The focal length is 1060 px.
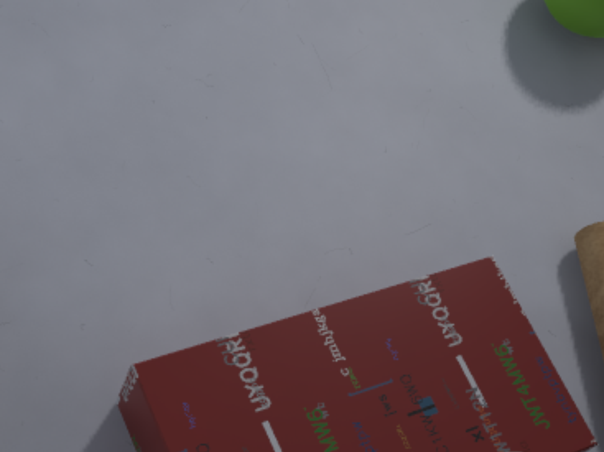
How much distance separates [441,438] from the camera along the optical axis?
432 mm

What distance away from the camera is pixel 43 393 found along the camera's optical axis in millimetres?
432

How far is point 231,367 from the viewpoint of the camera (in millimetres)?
420

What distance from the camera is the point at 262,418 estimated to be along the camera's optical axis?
1.352 feet

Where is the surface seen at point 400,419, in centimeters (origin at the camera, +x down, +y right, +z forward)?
(7.9, 4.0, 43.1)

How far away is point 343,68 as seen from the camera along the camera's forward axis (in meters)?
0.58

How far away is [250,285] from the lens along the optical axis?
490mm

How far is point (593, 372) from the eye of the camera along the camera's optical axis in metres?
0.52

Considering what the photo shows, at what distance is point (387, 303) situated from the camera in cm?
45.8

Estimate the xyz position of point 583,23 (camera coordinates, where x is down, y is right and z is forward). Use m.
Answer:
(-0.111, 0.155, 0.615)

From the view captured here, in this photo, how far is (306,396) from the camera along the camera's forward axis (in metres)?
0.42
